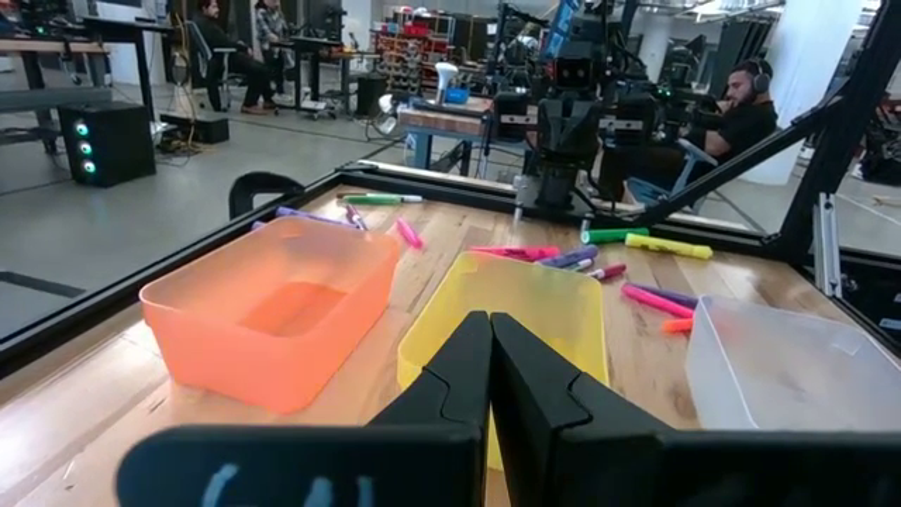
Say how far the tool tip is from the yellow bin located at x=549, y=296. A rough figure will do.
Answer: I estimate 13 inches.
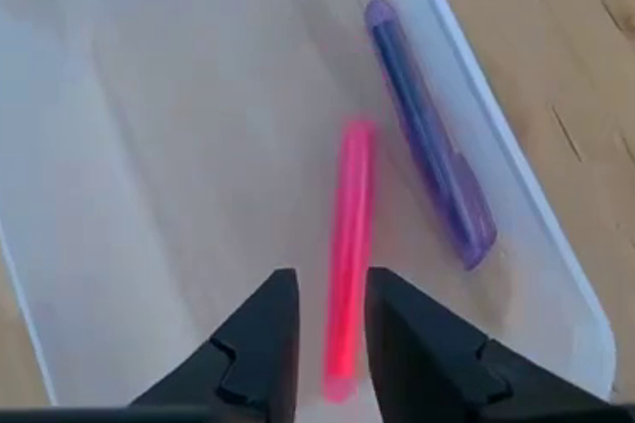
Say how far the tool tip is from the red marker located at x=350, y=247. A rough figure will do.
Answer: I estimate 3 inches.
